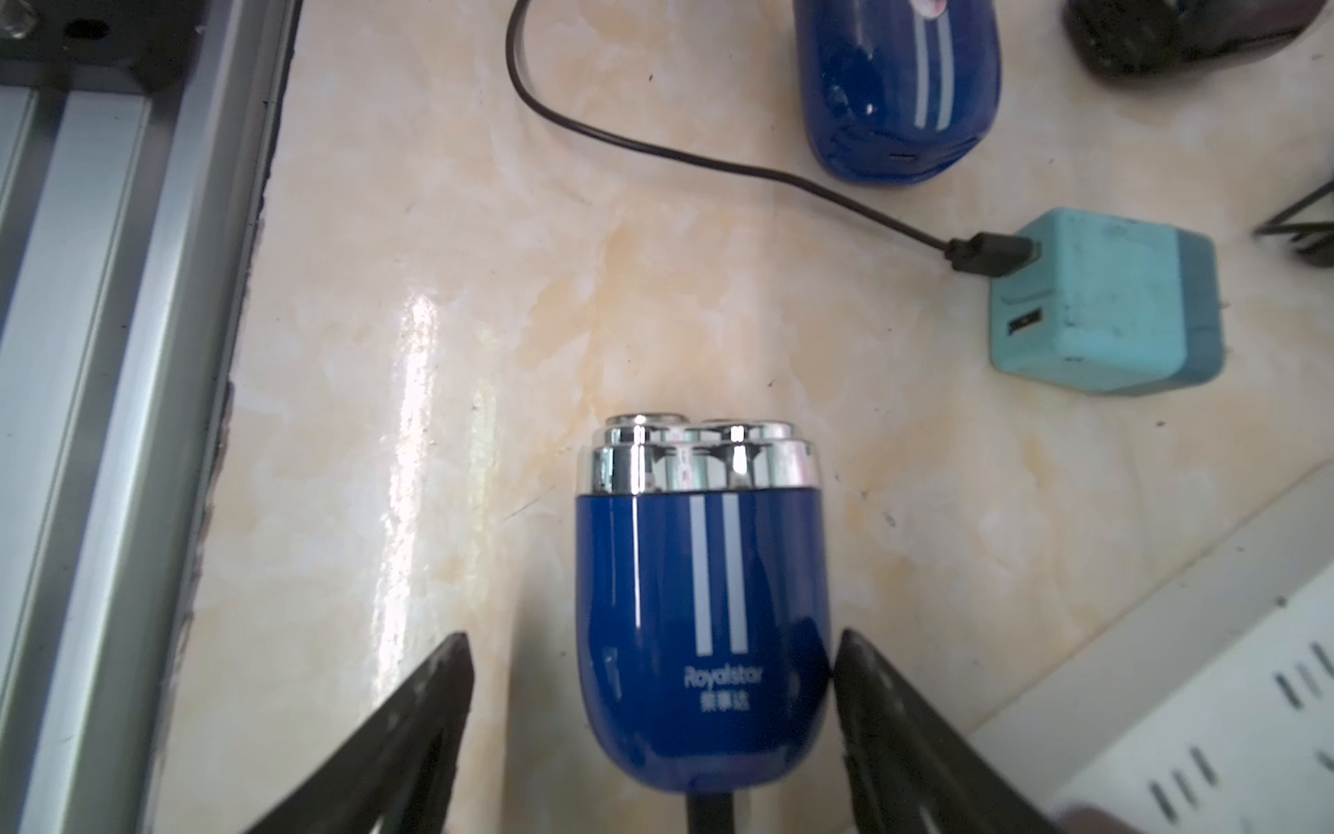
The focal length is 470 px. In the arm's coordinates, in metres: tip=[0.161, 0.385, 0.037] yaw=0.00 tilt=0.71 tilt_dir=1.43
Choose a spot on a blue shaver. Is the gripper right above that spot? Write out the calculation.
Blue shaver: pixel (701, 595)
Going straight down, the gripper lands at: (654, 666)
Gap right in the picture ≈ 0.007 m
Gap up in the picture ≈ 0.015 m
Picture right, in the arm's axes = (cos(yaw), sin(yaw)) = (cos(0.00), sin(0.00)) = (1.000, 0.000)
Picture up, in the arm's axes = (-sin(yaw), cos(yaw)) = (0.000, 1.000)
Move = gap right × picture right + gap up × picture up = 0.007 × (1.000, 0.000) + 0.015 × (0.000, 1.000) = (0.007, 0.015) m
Goal = tip + move = (0.161, 0.385) + (0.007, 0.015) = (0.168, 0.400) m
Length of the move = √(0.007² + 0.015²) = 0.017 m
Lined up (within 0.02 m)? 0.017 < 0.02, so yes
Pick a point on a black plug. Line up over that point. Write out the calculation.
Black plug: pixel (989, 256)
Going straight down, the gripper lands at: (654, 666)
Gap right in the picture ≈ 0.096 m
Gap up in the picture ≈ 0.096 m
Picture right, in the arm's axes = (cos(yaw), sin(yaw)) = (cos(0.00), sin(0.00)) = (1.000, 0.000)
Picture up, in the arm's axes = (-sin(yaw), cos(yaw)) = (0.000, 1.000)
Move = gap right × picture right + gap up × picture up = 0.096 × (1.000, 0.000) + 0.096 × (0.000, 1.000) = (0.096, 0.096) m
Goal = tip + move = (0.161, 0.385) + (0.096, 0.096) = (0.257, 0.481) m
Length of the move = √(0.096² + 0.096²) = 0.136 m
Already lined up (within 0.02 m)? 0.136 ≥ 0.02, so no
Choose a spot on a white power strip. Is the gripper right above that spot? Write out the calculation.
White power strip: pixel (1178, 728)
Going straight down, the gripper lands at: (654, 666)
Gap right in the picture ≈ 0.129 m
Gap up in the picture ≈ -0.018 m
Picture right, in the arm's axes = (cos(yaw), sin(yaw)) = (cos(0.00), sin(0.00)) = (1.000, 0.000)
Picture up, in the arm's axes = (-sin(yaw), cos(yaw)) = (0.000, 1.000)
Move = gap right × picture right + gap up × picture up = 0.129 × (1.000, 0.000) + (-0.018) × (0.000, 1.000) = (0.129, -0.018) m
Goal = tip + move = (0.161, 0.385) + (0.129, -0.018) = (0.290, 0.367) m
Length of the move = √(0.129² + (-0.018)²) = 0.130 m
Lined up (within 0.02 m)? 0.130 ≥ 0.02, so no
